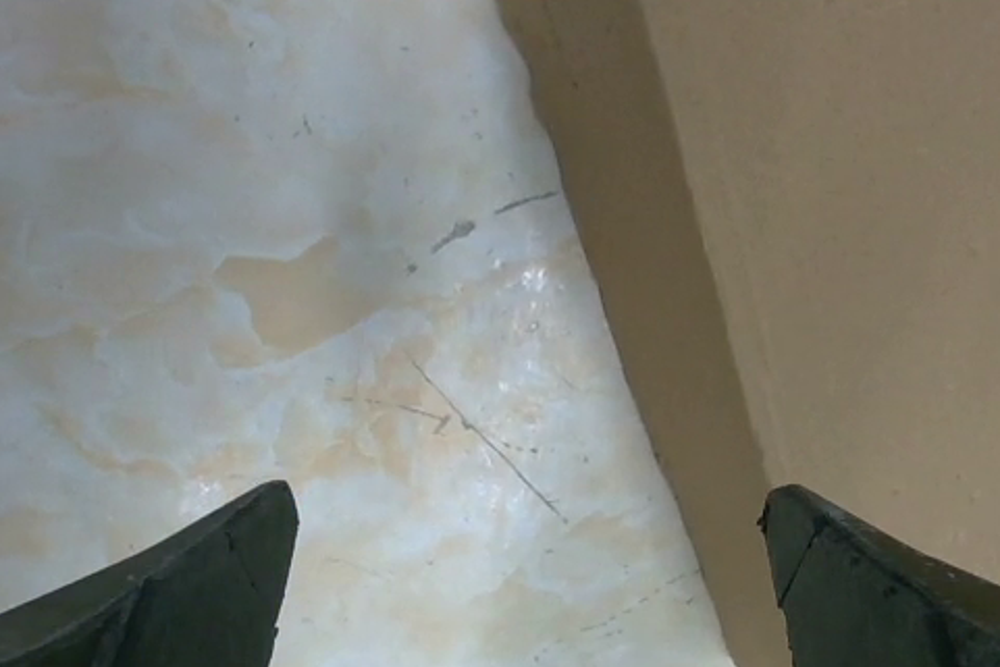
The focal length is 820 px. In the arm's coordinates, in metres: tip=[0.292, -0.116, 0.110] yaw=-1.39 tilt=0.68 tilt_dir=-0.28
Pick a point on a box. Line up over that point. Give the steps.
Box: at (872, 142)
Going straight down, the gripper lands at: (430, 385)
Offset right in the image ≈ 0.089 m
Offset up in the image ≈ 0.065 m
Image right, in the arm's axes = (cos(yaw), sin(yaw)) = (cos(-1.39), sin(-1.39)) = (0.180, -0.984)
Image up, in the arm's axes = (-sin(yaw), cos(yaw)) = (0.984, 0.180)
Move = offset right · image right + offset up · image up = 0.089 · (0.180, -0.984) + 0.065 · (0.984, 0.180) = (0.080, -0.076) m
Target = tip + move = (0.292, -0.116) + (0.080, -0.076) = (0.372, -0.192) m
Distance to move = √(0.080² + (-0.076)²) = 0.110 m
Lined up before the move (within 0.02 m)? 0.110 ≥ 0.02, so no
